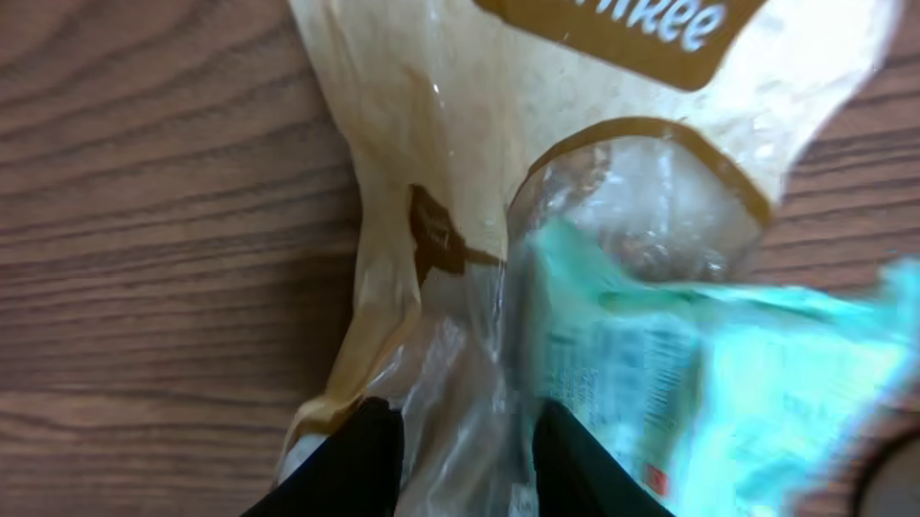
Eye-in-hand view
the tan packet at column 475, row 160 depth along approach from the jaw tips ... 5.7 cm
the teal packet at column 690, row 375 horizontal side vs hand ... Right
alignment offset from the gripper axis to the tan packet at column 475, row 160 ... Right: 0.4 cm; up: 4.0 cm
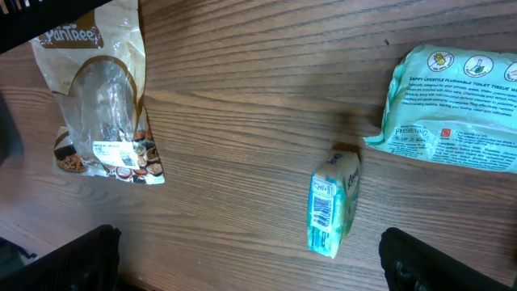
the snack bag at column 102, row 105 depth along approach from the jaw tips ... 21.5 cm
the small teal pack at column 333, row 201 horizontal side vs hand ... Right
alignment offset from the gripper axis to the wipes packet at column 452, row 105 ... Right: 12.1 cm; up: 2.6 cm
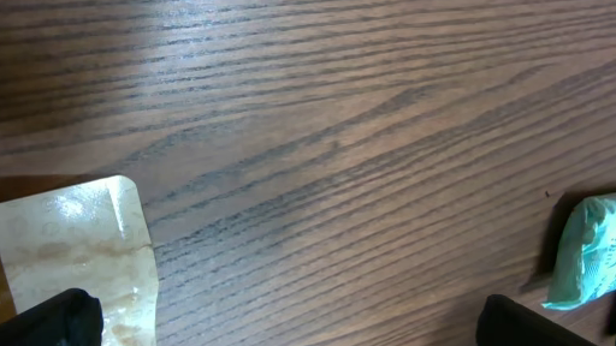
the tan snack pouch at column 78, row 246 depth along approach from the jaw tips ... 3.5 cm
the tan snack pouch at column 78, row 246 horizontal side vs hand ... Left
